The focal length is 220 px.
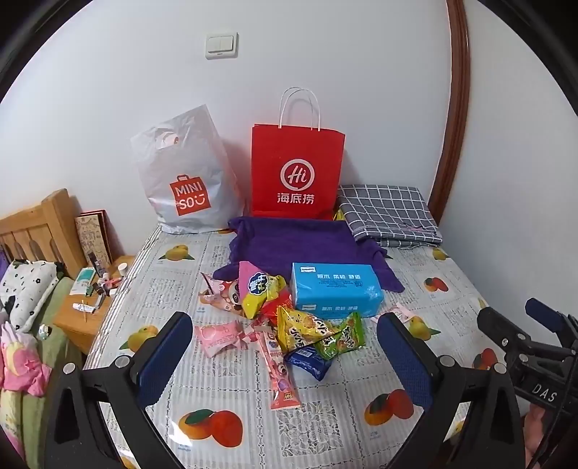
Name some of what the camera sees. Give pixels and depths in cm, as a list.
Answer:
- purple cloth [307,241]: 55.9 cm
- blue tissue pack [335,290]: 34.8 cm
- table [252,414]: 22.4 cm
- folded checked cloth [388,213]: 62.6 cm
- red paper bag [297,173]: 52.4 cm
- white plastic bag [184,180]: 46.8 cm

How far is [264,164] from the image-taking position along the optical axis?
1.659ft

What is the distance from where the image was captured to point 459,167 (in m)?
0.585

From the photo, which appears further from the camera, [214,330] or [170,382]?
[214,330]

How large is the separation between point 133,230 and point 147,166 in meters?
0.359

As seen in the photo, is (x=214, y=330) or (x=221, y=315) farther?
(x=221, y=315)

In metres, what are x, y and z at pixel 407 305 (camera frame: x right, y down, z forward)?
(0.254, 0.113, 0.398)

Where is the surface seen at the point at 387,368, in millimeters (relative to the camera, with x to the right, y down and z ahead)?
(160, 184, 283)

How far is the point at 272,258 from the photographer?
496mm

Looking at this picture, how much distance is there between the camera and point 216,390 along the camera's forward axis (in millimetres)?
246

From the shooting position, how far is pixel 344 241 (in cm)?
56.9

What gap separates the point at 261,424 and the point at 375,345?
0.218 m

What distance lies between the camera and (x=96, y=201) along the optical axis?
0.587 metres

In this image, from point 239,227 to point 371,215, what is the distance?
36.3cm

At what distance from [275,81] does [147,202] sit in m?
0.551

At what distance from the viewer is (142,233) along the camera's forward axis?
690 mm

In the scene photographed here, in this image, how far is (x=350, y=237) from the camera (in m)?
0.572
